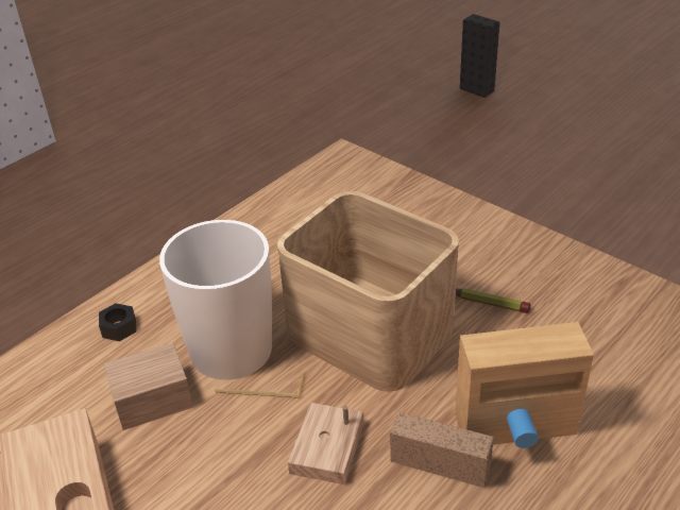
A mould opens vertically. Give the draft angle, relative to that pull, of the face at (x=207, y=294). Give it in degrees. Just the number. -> 0
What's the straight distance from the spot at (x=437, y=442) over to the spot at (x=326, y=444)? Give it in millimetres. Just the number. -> 91
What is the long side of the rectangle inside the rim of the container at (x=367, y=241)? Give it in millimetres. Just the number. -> 122
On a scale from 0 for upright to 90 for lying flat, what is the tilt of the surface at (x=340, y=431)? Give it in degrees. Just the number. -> 90
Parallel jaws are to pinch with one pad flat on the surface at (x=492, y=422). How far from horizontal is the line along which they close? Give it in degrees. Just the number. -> 0
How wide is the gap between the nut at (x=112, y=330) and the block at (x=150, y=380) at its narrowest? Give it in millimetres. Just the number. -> 61
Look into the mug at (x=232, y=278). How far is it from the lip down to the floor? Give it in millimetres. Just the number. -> 114
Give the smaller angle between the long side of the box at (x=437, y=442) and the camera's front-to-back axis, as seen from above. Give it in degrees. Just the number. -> 67
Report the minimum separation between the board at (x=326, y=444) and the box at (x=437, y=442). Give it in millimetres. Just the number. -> 30
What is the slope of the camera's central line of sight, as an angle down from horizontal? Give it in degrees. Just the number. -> 39
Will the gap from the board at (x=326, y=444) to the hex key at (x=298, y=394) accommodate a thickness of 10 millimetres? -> yes
